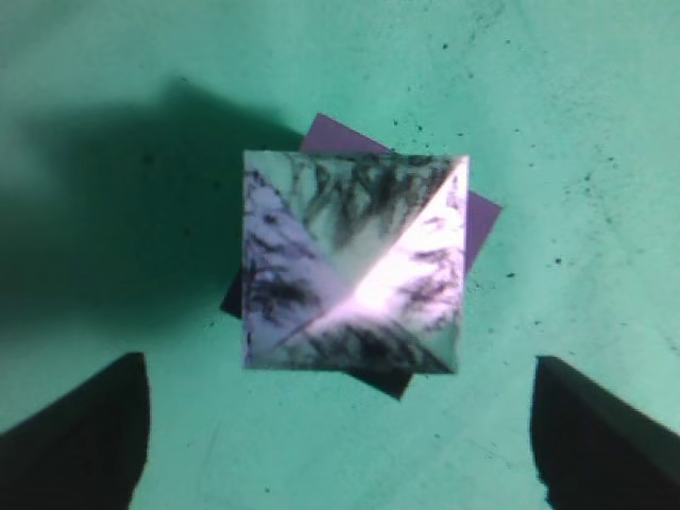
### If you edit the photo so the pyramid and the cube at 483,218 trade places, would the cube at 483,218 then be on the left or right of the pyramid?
left

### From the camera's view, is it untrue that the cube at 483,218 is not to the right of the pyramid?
yes

